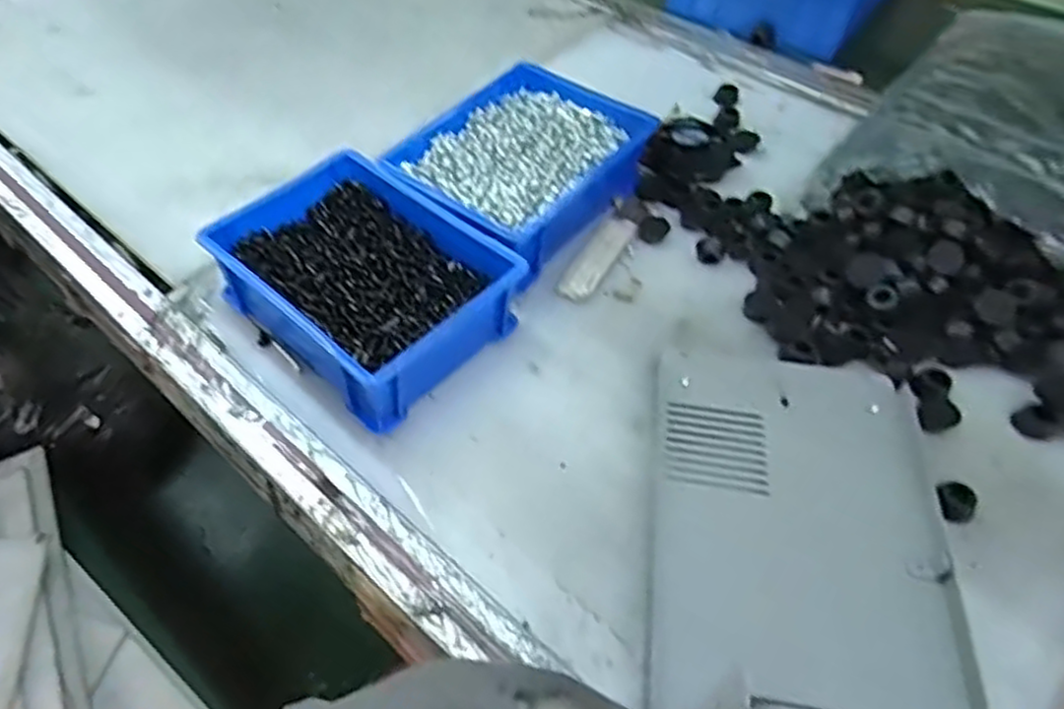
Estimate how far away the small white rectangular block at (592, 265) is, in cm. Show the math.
Opposite edges: (626, 219), (568, 299)
Actual size ≈ 7.8 cm
Size in the image = √((626 − 568)² + (299 − 219)²) = 99 px
Focal length ≈ 710 px
Depth = focal length × actual size ÷ size in the image = 710 × 7.8 ÷ 99 = 55.9 cm
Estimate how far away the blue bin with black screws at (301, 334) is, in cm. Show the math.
Opposite edges: (275, 188), (465, 361)
Actual size ≈ 18.9 cm
Size in the image = √((465 − 275)² + (361 − 188)²) = 257 px
Depth = focal length × actual size ÷ size in the image = 710 × 18.9 ÷ 257 = 52.2 cm
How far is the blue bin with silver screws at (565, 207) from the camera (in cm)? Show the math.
Opposite edges: (381, 159), (658, 119)
Actual size ≈ 23.3 cm
Size in the image = √((658 − 381)² + (159 − 119)²) = 280 px
Depth = focal length × actual size ÷ size in the image = 710 × 23.3 ÷ 280 = 59.1 cm
